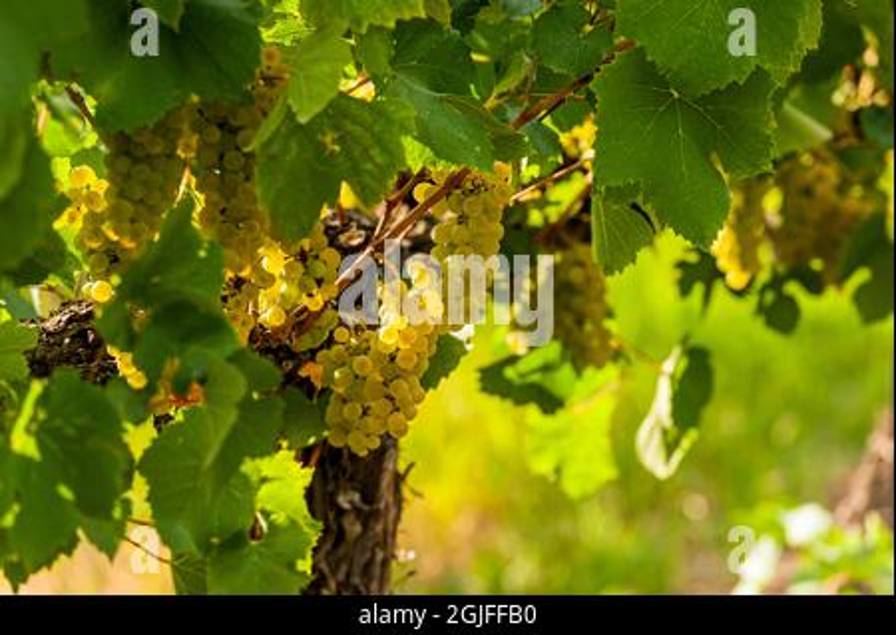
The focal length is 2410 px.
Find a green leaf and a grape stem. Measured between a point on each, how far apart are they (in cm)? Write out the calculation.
Green leaf: pixel (679, 144), depth ≈ 146.2 cm
Grape stem: pixel (550, 178), depth ≈ 166.6 cm
Offset across the image ≈ 7.0 cm
Depth offset = 166.6 - 146.2 = 20.4 cm
Distance = √(offset across the image² + depth offset²) = √(7.0² + 20.4²) = 21.6 cm
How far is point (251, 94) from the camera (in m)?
1.37
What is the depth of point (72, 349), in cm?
158.9
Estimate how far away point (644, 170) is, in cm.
145.9
